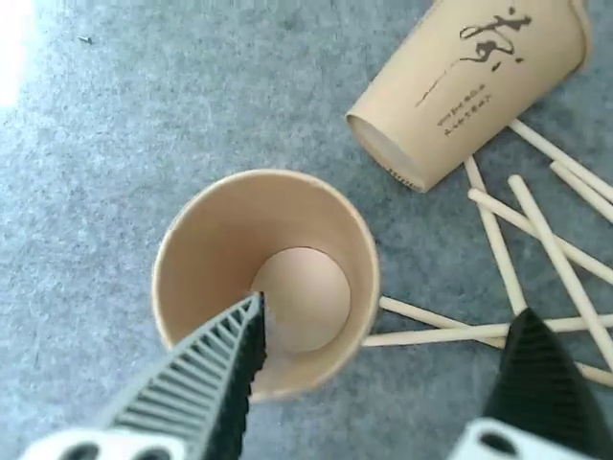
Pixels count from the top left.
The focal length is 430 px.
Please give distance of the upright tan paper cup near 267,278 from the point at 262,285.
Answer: 0.4 centimetres
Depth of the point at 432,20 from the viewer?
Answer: 17.1 centimetres
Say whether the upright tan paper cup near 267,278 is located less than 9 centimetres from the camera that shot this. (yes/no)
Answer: no
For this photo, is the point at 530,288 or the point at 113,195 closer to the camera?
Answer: the point at 530,288
